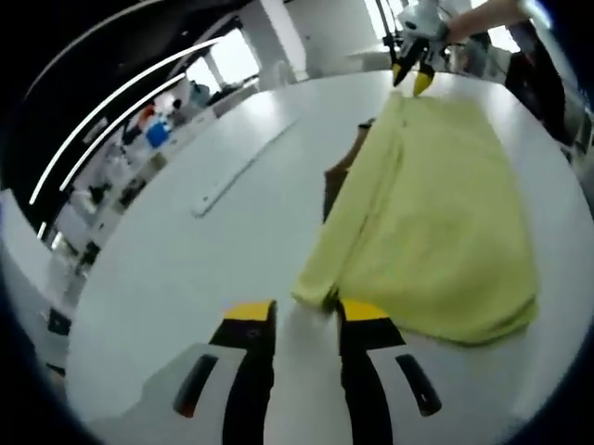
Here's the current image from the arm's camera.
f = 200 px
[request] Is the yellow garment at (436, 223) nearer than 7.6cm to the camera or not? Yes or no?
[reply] no
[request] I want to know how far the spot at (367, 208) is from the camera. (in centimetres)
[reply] 16
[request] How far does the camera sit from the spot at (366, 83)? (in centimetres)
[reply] 44
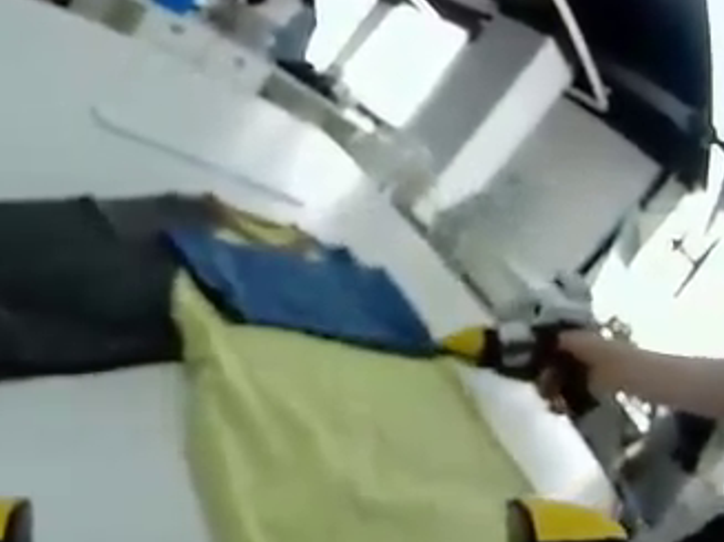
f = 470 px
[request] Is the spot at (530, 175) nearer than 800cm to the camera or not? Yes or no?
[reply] yes
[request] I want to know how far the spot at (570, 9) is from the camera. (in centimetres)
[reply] 321
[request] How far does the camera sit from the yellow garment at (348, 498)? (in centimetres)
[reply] 24
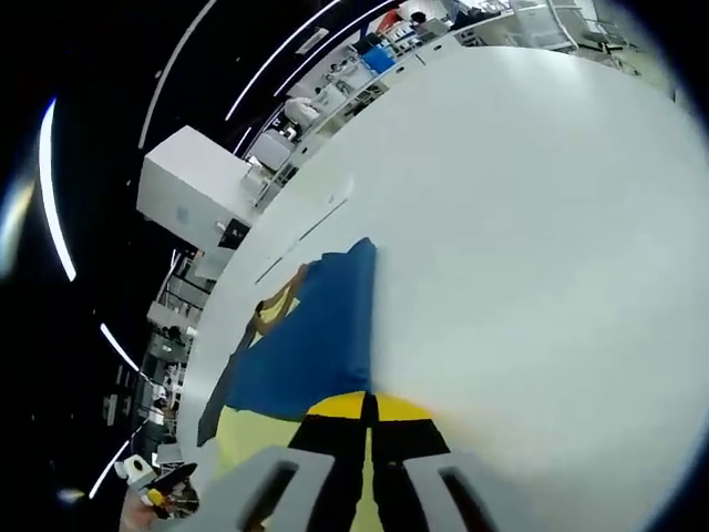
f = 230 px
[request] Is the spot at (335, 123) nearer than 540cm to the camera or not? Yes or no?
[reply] yes
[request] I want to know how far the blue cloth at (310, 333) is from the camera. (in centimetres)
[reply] 20
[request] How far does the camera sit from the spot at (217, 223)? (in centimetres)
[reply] 231
